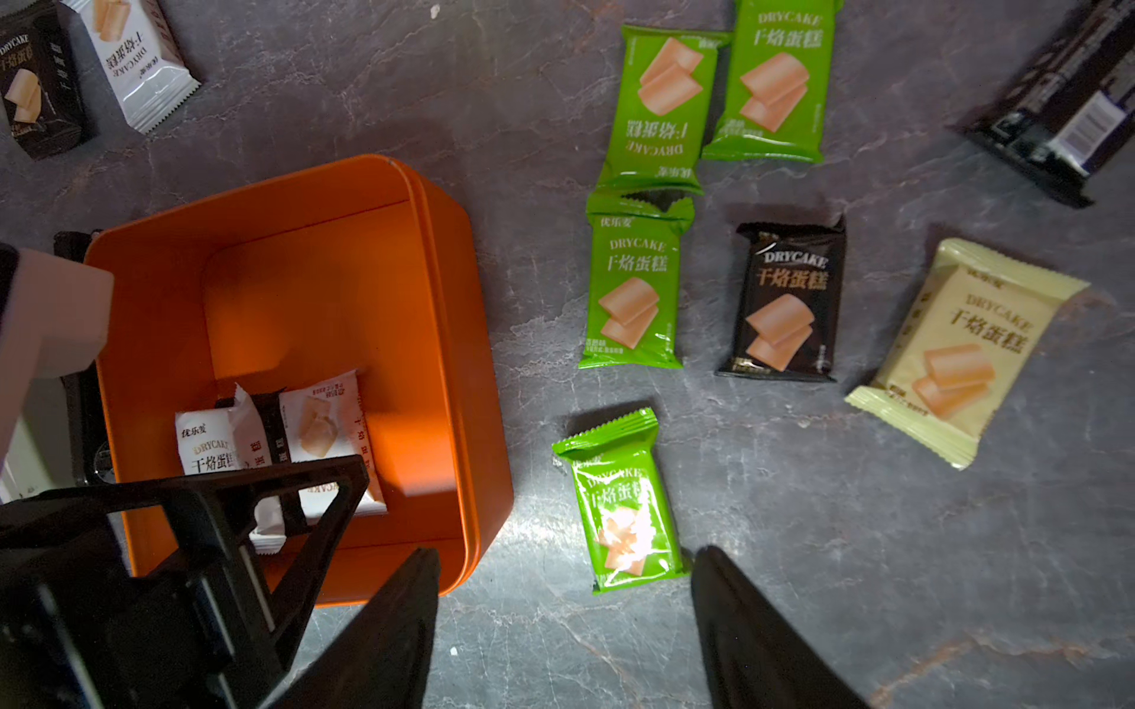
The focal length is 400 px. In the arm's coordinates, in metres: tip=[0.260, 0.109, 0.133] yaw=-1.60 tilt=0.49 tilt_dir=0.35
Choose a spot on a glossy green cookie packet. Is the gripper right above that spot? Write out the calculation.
Glossy green cookie packet: at (671, 57)
Going straight down, the gripper lands at: (604, 452)
Offset right in the image ≈ 0.031 m
Offset up in the image ≈ 0.179 m
Image right, in the arm's axes = (cos(yaw), sin(yaw)) = (cos(-1.60), sin(-1.60)) = (-0.029, -1.000)
Image up, in the arm's axes = (-sin(yaw), cos(yaw)) = (1.000, -0.029)
Move = offset right × image right + offset up × image up = 0.031 × (-0.029, -1.000) + 0.179 × (1.000, -0.029) = (0.178, -0.036) m
Goal = tip + move = (0.260, 0.109) + (0.178, -0.036) = (0.438, 0.073) m
Distance to move = √(0.178² + (-0.036)²) = 0.182 m
Lined up (within 0.02 m)? 0.182 ≥ 0.02, so no
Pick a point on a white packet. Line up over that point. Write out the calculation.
White packet: at (139, 57)
Going straight down, the gripper lands at: (604, 452)
Offset right in the image ≈ -0.287 m
Offset up in the image ≈ 0.213 m
Image right, in the arm's axes = (cos(yaw), sin(yaw)) = (cos(-1.60), sin(-1.60)) = (-0.029, -1.000)
Image up, in the arm's axes = (-sin(yaw), cos(yaw)) = (1.000, -0.029)
Move = offset right × image right + offset up × image up = -0.287 × (-0.029, -1.000) + 0.213 × (1.000, -0.029) = (0.221, 0.281) m
Goal = tip + move = (0.260, 0.109) + (0.221, 0.281) = (0.481, 0.390) m
Distance to move = √(0.221² + 0.281²) = 0.357 m
Lined up to begin with (within 0.02 m)? 0.357 ≥ 0.02, so no
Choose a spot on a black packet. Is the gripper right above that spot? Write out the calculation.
Black packet: at (798, 254)
Going straight down, the gripper lands at: (604, 452)
Offset right in the image ≈ 0.087 m
Offset up in the image ≈ 0.090 m
Image right, in the arm's axes = (cos(yaw), sin(yaw)) = (cos(-1.60), sin(-1.60)) = (-0.029, -1.000)
Image up, in the arm's axes = (-sin(yaw), cos(yaw)) = (1.000, -0.029)
Move = offset right × image right + offset up × image up = 0.087 × (-0.029, -1.000) + 0.090 × (1.000, -0.029) = (0.087, -0.090) m
Goal = tip + move = (0.260, 0.109) + (0.087, -0.090) = (0.347, 0.019) m
Distance to move = √(0.087² + (-0.090)²) = 0.125 m
Lined up (within 0.02 m)? 0.125 ≥ 0.02, so no
